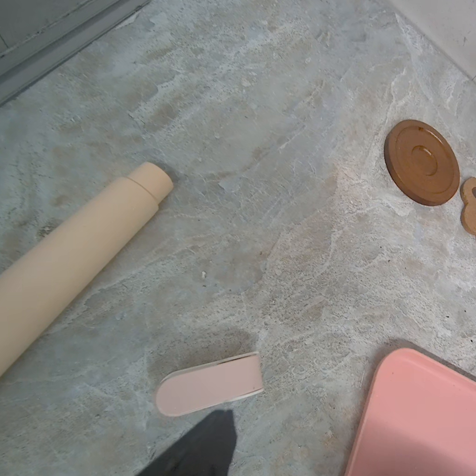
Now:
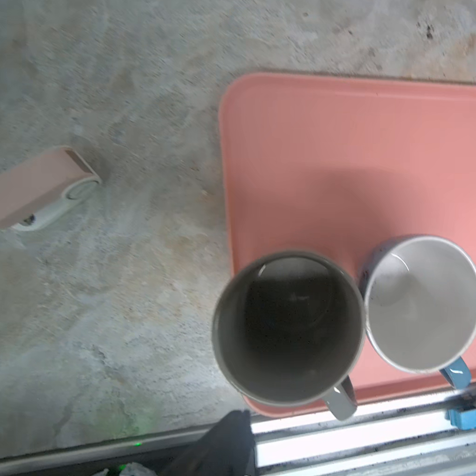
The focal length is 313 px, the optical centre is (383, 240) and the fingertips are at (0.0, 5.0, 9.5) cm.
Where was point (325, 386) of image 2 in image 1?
out of view
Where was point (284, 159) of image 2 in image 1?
[403, 428]
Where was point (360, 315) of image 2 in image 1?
out of view
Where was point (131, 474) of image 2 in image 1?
out of view
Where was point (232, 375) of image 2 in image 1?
out of view
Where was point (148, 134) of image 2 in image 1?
[312, 360]
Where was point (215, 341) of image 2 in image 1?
out of view
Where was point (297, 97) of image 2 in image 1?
[427, 376]
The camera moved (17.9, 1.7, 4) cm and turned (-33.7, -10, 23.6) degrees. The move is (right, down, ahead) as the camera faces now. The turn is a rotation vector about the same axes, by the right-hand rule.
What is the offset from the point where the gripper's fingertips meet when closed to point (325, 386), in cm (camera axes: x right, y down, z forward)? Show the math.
Match in image 1: out of view, so can't triangulate
Depth ≈ 17.7 cm
Right of the camera ≈ -3.3 cm
Down from the camera ≈ 7.7 cm
From the fingertips = (right, down, depth) - fingertips = (-3.3, 7.7, 17.7) - (0.0, 5.0, 9.5) = (-3.3, 2.7, 8.2) cm
If I closed now, would that point be between the fingertips? no
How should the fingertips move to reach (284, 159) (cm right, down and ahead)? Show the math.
Match in image 1: (403, 428)
Lens distortion: small
With the camera's turn undone = (403, 428) rotated by (33.7, 10, -23.6) degrees = (484, 201)
Parallax in x = 484 - 284 = 200 px
Pixels from centre = 484 - 383 = 101 px
Depth = (focal length × move right - pixels from centre × move ahead) / parallax = (313 × 17.9 - 101 × 4) / 200 = (5602.7 - 404) / 200 = 5198.7 / 200 = 26.0 cm
Right of the camera ≈ -8.2 cm
Down from the camera ≈ -6.3 cm
From the fingertips = (right, down, depth) - fingertips = (-8.2, -6.3, 26.0) - (0.0, 5.0, 9.5) = (-8.2, -11.3, 16.5) cm
If I closed now, would that point be between the fingertips? no
